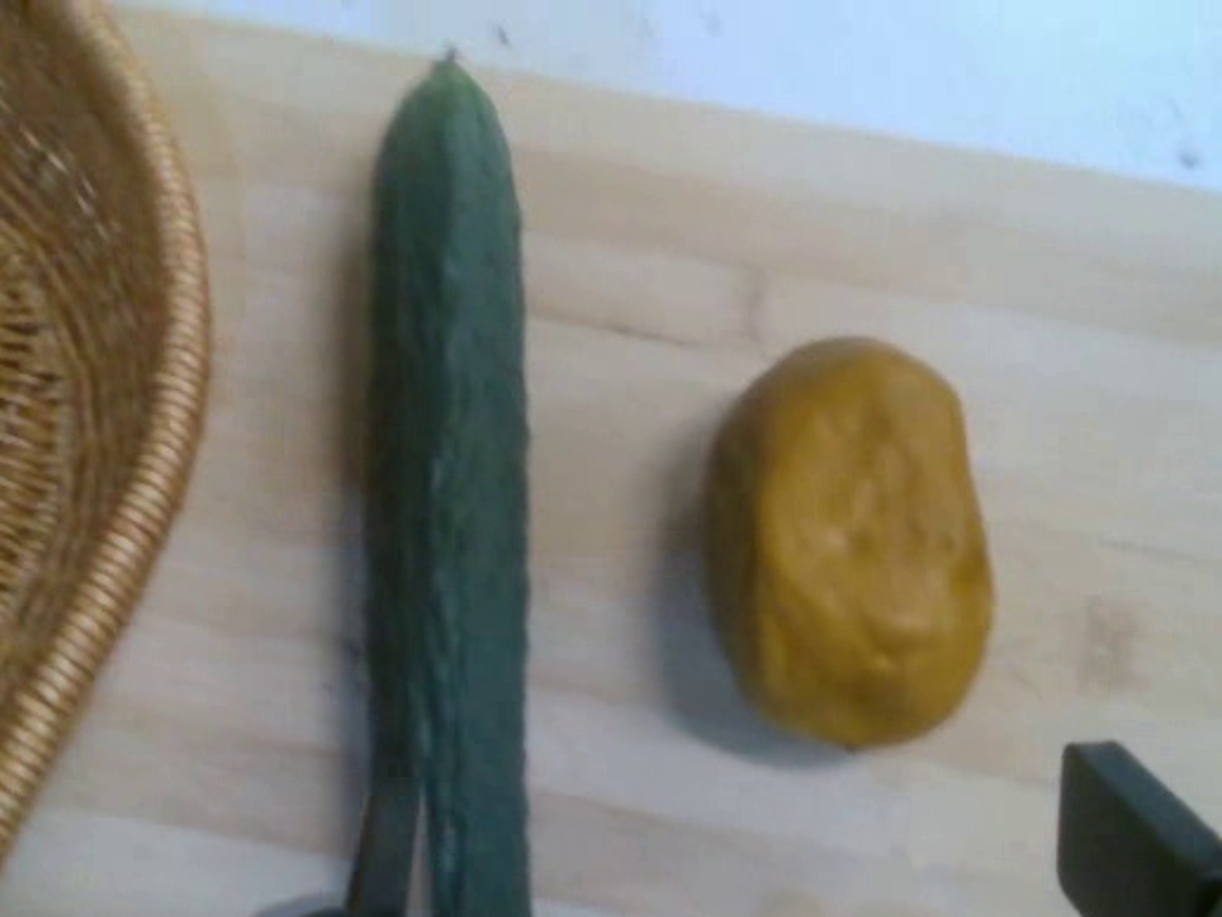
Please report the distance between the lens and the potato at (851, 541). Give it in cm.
around 30.6 cm
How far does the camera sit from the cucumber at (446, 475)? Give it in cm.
around 32.2 cm
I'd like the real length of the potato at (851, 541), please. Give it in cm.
around 9.2 cm
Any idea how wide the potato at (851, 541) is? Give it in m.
around 0.061 m
